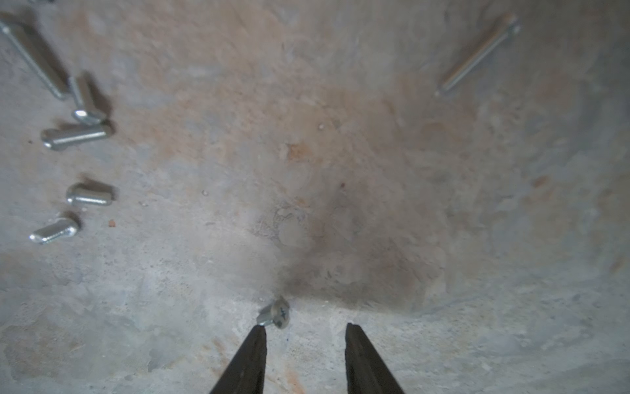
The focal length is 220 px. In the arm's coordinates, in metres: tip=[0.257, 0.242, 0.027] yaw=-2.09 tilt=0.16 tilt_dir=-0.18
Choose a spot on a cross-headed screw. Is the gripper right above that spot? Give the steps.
Cross-headed screw: pixel (278, 313)
Spot straight below the gripper: (308, 309)
Gap right in the image: about -0.015 m
Gap up in the image: about -0.002 m
Image right, in the arm's axes = (cos(yaw), sin(yaw)) = (cos(-2.09), sin(-2.09)) = (-0.496, -0.868)
Image up, in the arm's axes = (-sin(yaw), cos(yaw)) = (0.868, -0.496)
Move = gap right * image right + gap up * image up = -0.015 * (-0.496, -0.868) + (-0.002) * (0.868, -0.496) = (0.006, 0.014) m
New position = tip + move = (0.257, 0.242) + (0.006, 0.014) = (0.263, 0.256) m
Distance to move = sqrt(0.006^2 + 0.014^2) = 0.015 m
Lined up (within 0.02 m)? 0.015 < 0.02, so yes
